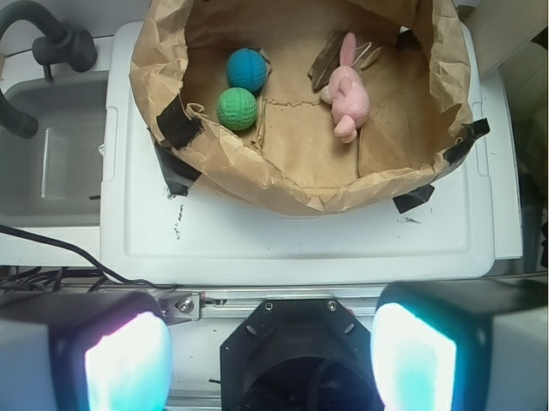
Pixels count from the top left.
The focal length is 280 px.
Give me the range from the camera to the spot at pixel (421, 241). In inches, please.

11.1 inches

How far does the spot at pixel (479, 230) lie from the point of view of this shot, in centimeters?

28.1 centimeters

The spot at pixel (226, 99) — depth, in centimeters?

26.1 centimeters

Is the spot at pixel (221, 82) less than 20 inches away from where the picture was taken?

yes

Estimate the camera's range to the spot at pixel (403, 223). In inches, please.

11.2 inches

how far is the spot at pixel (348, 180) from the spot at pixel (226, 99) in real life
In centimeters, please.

14.3 centimeters

